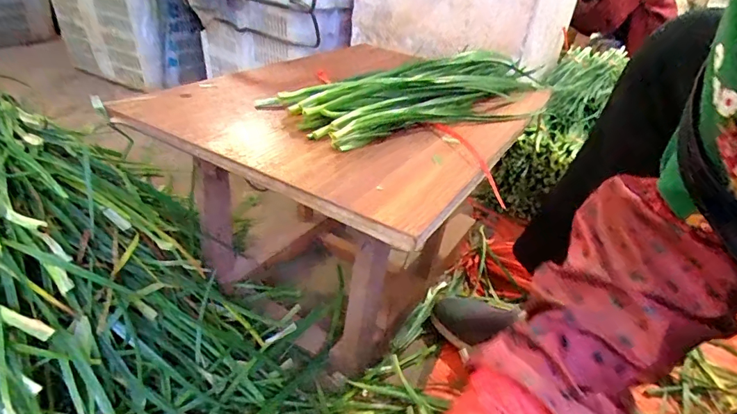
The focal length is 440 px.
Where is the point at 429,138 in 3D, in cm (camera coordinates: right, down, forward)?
(6.9, -7.8, 50.1)

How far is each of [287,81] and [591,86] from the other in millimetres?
826

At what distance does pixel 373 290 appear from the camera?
0.477 m

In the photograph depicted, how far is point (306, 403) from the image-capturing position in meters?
0.514

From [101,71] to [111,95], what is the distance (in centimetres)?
10.5

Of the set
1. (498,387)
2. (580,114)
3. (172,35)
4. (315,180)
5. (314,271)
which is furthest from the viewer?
(172,35)

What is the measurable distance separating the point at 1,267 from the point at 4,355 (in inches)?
2.90

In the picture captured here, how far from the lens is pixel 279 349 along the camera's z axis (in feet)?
1.884

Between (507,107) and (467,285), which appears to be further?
(467,285)

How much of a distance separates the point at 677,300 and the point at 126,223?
48.6 cm

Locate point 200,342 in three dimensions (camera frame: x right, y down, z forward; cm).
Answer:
(-18.9, 15.3, 49.9)

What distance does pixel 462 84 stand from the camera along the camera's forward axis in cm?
62.7

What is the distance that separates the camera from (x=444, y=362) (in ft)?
1.959

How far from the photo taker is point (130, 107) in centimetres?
46.9

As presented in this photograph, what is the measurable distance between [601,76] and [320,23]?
733 millimetres

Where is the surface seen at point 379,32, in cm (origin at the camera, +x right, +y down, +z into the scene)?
(2.3, -37.6, 95.3)

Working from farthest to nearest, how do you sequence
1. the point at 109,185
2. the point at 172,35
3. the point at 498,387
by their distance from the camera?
the point at 172,35, the point at 109,185, the point at 498,387

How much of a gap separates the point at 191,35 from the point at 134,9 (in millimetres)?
138

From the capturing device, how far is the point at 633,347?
0.291m

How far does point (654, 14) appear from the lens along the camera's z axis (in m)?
2.004

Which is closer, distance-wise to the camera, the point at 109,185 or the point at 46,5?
the point at 109,185

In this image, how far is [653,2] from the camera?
199.8 cm

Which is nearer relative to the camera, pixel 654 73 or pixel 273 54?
pixel 654 73
